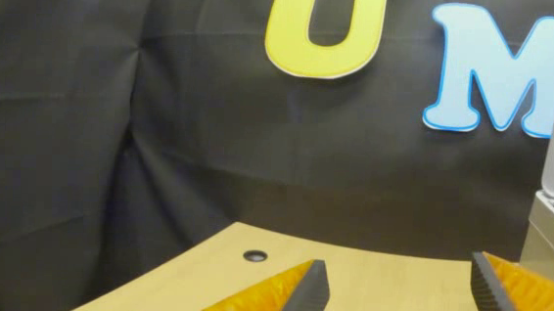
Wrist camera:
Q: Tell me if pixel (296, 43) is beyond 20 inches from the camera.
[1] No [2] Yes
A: 2
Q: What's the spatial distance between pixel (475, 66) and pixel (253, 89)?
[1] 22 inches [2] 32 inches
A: 1
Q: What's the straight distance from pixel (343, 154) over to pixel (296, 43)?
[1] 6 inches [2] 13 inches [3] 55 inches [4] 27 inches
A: 2
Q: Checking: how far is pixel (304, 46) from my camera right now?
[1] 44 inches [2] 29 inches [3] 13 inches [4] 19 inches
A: 2
